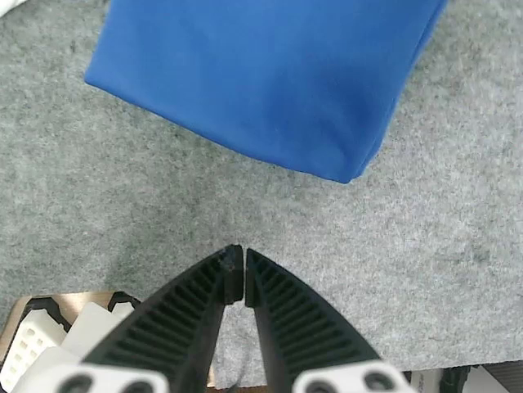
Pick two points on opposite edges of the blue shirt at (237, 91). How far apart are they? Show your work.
Real span ~ 13.9 cm
Edges: (108, 91), (400, 91)
Apparent span = 400 - 108 = 292 px
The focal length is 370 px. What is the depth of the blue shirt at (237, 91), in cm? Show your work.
Depth = focal length * real span / apparent span = 370 * 13.9 / 292 = 17.6 cm
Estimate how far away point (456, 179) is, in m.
0.259
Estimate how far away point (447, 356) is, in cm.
30.5
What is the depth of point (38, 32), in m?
0.202
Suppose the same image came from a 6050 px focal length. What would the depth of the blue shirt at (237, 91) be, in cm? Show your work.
Depth = focal length * real span / apparent span = 6050 * 13.9 / 292 = 288.0 cm
